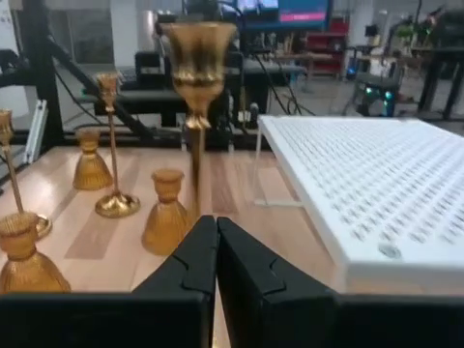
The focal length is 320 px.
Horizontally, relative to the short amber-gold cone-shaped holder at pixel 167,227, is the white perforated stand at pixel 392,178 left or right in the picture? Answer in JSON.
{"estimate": "right"}
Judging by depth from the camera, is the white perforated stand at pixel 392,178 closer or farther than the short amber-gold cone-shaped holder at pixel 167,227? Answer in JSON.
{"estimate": "closer"}
